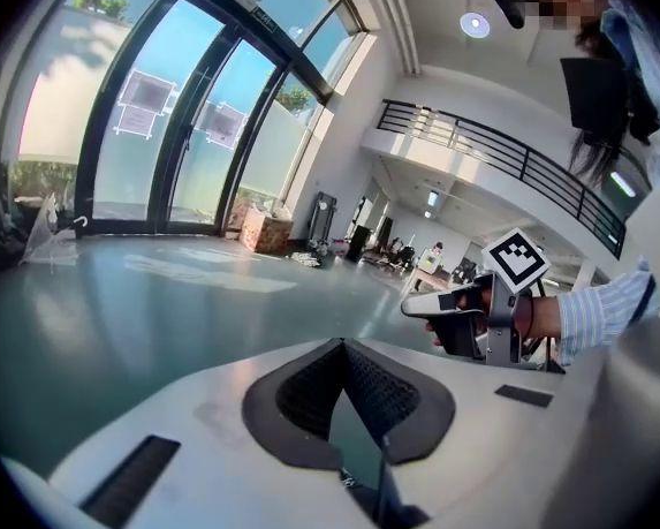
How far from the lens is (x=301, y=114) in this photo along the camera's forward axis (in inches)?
85.02

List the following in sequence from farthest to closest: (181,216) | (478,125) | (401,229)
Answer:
(401,229), (478,125), (181,216)

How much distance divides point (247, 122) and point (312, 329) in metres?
2.40

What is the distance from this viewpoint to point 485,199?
2.97 metres

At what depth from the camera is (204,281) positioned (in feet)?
4.23

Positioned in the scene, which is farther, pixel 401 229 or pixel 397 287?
pixel 401 229

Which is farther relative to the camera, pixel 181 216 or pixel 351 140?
pixel 351 140

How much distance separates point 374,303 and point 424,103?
4.24 metres

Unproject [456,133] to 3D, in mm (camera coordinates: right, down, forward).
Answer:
(2481, -2575, 2387)

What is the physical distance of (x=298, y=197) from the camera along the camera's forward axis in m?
2.70

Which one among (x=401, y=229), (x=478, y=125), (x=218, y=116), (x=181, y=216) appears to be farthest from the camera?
(x=401, y=229)

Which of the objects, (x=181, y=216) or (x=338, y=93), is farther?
(x=338, y=93)

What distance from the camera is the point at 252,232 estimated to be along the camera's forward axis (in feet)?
7.33

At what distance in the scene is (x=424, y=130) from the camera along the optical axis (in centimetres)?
269.5

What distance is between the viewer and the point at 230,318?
1.10 metres

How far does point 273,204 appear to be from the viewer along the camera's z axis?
109.07 inches

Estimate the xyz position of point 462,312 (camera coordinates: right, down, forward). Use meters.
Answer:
(0.154, 0.060, 0.171)

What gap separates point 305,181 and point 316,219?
765mm

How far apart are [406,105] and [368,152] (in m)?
1.42

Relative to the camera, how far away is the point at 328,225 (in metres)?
3.63

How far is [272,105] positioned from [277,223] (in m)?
1.63

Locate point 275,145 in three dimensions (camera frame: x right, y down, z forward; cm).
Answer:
(-81.3, -171.7, 217.4)

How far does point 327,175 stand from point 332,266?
5.495 feet
